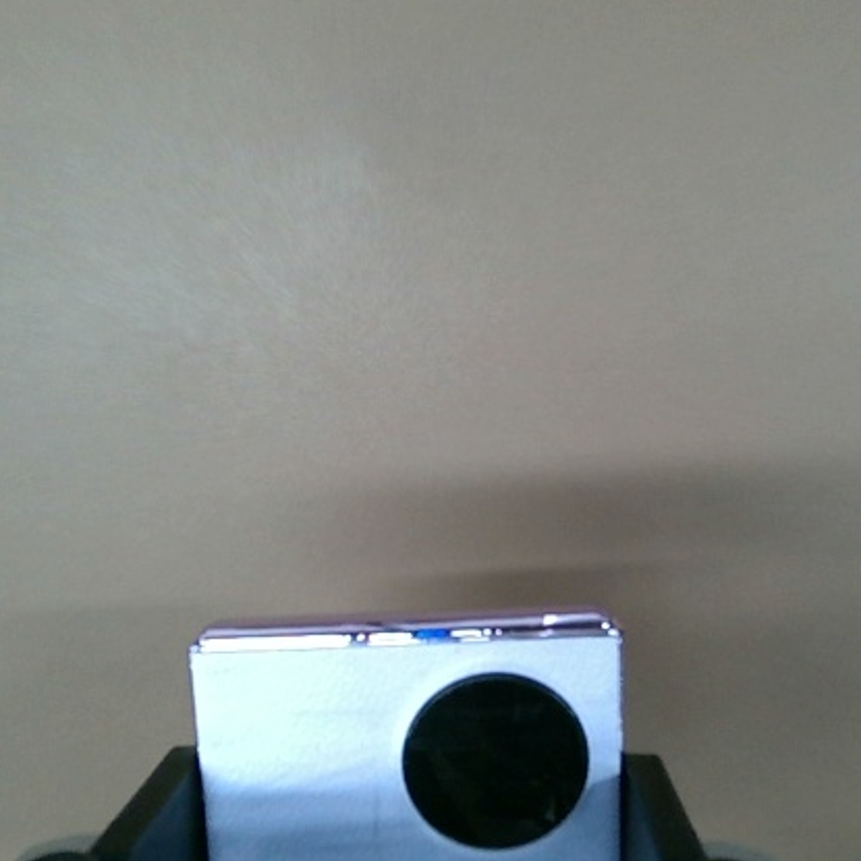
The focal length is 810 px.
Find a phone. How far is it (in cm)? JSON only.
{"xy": [409, 768], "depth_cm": 13.7}
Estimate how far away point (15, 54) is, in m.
0.240
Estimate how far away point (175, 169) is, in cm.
24.6
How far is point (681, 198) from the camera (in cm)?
25.4
